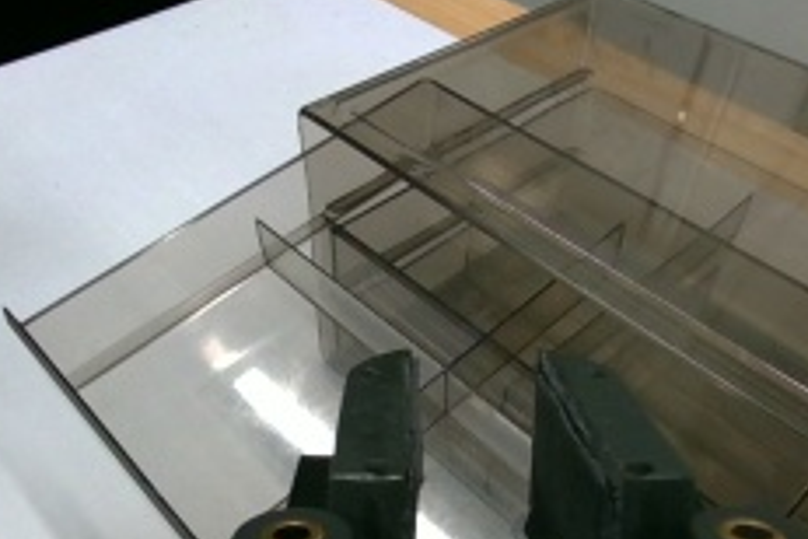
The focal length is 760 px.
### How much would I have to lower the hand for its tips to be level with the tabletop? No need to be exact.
I'd estimate 13 cm.

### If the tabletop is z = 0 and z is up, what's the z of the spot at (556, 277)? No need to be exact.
Its height is 10 cm.

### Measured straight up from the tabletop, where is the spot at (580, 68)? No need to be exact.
It's 8 cm up.

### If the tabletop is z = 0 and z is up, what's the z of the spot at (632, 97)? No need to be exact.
It's 7 cm up.

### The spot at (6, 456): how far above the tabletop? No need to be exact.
It's 0 cm up.

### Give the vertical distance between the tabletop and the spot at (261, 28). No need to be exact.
Its height is 0 cm.

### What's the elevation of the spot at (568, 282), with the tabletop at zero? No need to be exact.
Its height is 10 cm.

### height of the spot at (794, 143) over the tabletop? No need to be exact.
It's 8 cm up.

